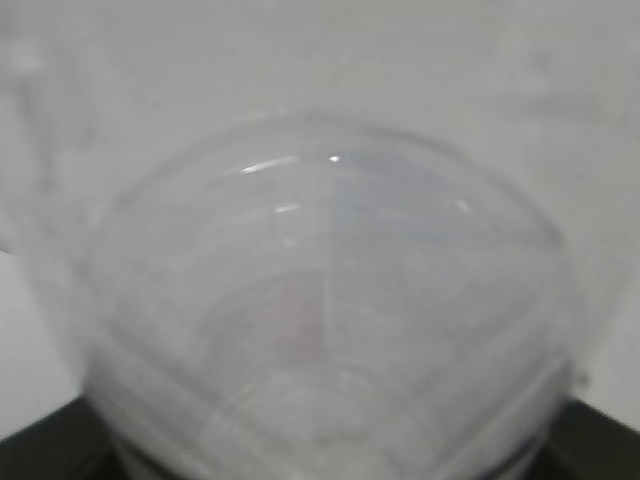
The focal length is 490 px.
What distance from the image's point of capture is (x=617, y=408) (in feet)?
1.174

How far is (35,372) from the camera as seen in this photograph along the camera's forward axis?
1.228 feet

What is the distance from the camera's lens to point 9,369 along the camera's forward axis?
1.224 feet
